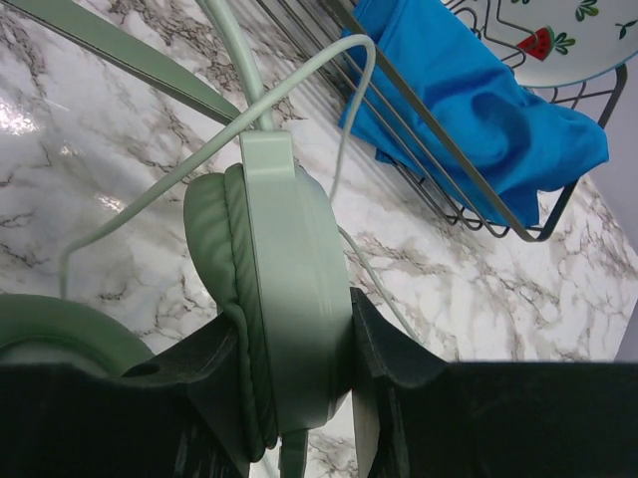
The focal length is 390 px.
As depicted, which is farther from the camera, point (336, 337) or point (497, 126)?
point (497, 126)

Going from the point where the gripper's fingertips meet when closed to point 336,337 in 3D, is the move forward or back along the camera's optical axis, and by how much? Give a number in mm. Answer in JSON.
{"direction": "back", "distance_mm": 41}

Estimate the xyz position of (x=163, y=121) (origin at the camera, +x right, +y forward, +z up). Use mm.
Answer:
(-122, 300, 92)

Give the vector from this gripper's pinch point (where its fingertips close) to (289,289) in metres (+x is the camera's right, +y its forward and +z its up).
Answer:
(-0.003, -0.043, 0.007)

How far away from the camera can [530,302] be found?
50.4cm

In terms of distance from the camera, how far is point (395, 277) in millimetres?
402

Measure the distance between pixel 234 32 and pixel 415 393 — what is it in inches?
4.53

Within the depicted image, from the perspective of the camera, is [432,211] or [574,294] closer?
[432,211]

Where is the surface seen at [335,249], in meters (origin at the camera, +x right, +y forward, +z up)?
(0.004, 0.116, -0.002)

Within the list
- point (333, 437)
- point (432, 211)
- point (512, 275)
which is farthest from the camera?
point (512, 275)

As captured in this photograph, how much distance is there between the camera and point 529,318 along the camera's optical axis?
502 mm

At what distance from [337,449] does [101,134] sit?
0.337 metres

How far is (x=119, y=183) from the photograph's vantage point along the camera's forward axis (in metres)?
0.286

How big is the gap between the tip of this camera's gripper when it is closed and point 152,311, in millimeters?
194

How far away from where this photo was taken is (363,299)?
0.125 m

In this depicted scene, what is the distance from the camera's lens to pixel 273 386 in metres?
0.105

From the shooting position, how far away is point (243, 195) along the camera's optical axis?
0.372 feet

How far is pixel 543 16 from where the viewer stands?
37.8 centimetres

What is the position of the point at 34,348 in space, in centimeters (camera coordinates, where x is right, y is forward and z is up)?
(-11.9, 16.0, -4.4)

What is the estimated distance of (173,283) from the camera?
30.3 cm

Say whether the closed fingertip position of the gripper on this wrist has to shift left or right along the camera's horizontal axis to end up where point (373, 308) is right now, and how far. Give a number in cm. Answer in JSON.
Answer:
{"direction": "right", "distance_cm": 2.1}

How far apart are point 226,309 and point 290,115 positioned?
0.905ft

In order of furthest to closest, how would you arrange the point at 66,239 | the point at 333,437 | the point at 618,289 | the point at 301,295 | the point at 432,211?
the point at 618,289
the point at 432,211
the point at 333,437
the point at 66,239
the point at 301,295

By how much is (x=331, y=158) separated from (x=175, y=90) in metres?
0.256

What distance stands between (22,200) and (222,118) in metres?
0.214

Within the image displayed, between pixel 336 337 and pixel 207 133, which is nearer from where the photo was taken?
pixel 336 337

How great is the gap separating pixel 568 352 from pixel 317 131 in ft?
1.536
